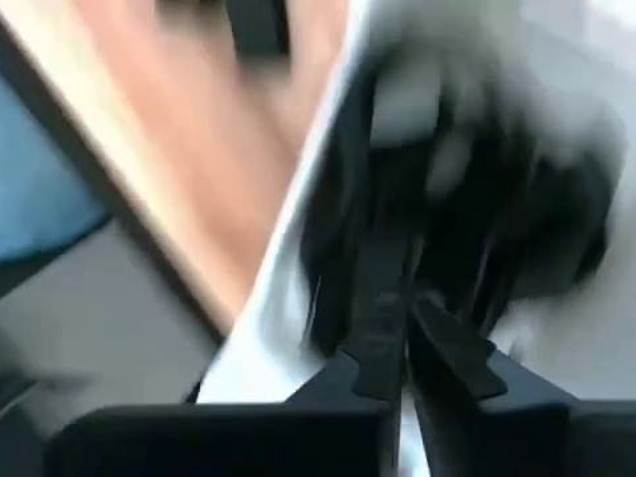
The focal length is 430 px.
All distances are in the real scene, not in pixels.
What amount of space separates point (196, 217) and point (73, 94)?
0.082 m

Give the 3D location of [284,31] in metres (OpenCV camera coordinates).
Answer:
(-0.013, -0.086, 0.180)

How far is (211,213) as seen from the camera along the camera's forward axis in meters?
0.232

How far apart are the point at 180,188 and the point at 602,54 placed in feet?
0.659

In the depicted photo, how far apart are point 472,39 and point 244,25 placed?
9.2cm

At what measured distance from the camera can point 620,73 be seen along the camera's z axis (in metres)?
0.158

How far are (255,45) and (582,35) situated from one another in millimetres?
130

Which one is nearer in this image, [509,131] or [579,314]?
[509,131]

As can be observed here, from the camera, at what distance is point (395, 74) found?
0.174 meters

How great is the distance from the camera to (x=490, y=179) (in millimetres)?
169

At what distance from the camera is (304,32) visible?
7.25 inches

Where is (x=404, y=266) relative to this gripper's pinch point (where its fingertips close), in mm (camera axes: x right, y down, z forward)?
(10, -8, 51)

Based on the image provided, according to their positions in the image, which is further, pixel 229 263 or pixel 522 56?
pixel 229 263

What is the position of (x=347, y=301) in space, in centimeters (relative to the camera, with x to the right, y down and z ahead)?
(1.2, 2.4, 16.7)

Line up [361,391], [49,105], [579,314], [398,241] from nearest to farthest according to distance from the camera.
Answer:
[361,391]
[398,241]
[579,314]
[49,105]

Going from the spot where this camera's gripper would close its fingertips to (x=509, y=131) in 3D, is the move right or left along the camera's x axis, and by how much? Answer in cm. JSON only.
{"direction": "right", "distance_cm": 5.8}

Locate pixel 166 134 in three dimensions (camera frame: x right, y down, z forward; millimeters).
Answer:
(-73, -51, 219)

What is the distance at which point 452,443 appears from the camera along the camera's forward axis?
0.065 metres

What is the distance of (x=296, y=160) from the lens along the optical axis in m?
0.208

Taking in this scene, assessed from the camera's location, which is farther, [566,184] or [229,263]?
[229,263]

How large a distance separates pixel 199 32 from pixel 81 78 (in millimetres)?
67

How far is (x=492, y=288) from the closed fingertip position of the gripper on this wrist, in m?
0.068

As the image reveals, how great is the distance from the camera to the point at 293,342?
7.46 inches

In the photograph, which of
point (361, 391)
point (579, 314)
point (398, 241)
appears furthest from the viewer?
point (579, 314)

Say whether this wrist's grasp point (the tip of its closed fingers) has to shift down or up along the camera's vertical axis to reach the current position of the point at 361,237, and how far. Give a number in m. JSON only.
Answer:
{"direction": "up", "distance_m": 0.019}

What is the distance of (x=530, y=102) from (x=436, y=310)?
125 mm

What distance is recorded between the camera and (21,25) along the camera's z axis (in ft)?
0.705
